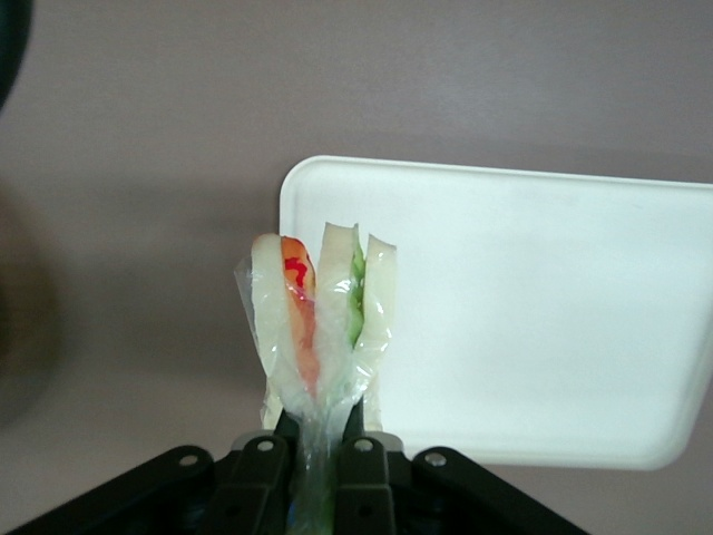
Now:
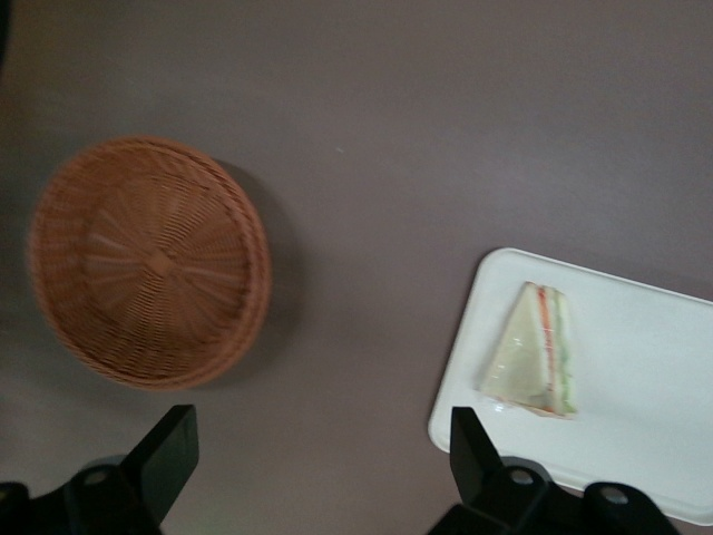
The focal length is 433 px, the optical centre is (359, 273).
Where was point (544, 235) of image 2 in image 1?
[368, 126]
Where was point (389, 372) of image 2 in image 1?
[206, 367]
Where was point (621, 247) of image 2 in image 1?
[483, 122]
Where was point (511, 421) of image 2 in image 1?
[385, 396]
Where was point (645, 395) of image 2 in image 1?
[553, 324]
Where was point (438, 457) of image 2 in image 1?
hidden
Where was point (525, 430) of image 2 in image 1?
[406, 403]
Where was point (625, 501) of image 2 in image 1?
on the gripper
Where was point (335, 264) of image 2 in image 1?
[79, 234]
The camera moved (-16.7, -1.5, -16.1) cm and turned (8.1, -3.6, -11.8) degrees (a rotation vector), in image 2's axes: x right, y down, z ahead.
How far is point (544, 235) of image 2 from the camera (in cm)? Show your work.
In image 1: (368, 126)
Lens distortion: small
With the camera's turn undone = (368, 126) rotated by (-8.1, 3.6, 11.8) degrees = (417, 198)
Disparity in x = 417 - 544 = -127 px
Pixels from centre = 417 - 359 = 58 px
Depth = (focal length * move right - pixels from centre * move ahead) / disparity = (433 * (-16.7) - 58 * (-16.1)) / (-127) = (-7231.1 - (-933.8)) / (-127) = -6297.3 / (-127) = 49.6 cm
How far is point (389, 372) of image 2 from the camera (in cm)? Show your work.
In image 1: (206, 367)
Lens distortion: small
With the camera's turn undone = (206, 367) rotated by (-8.1, 3.6, 11.8) degrees = (209, 399)
Disparity in x = 209 - 389 = -180 px
Pixels from centre = 209 - 359 = -150 px
Depth = (focal length * move right - pixels from centre * move ahead) / disparity = (433 * (-16.7) - (-150) * (-16.1)) / (-180) = (-7231.1 - 2415) / (-180) = -9646.1 / (-180) = 53.6 cm
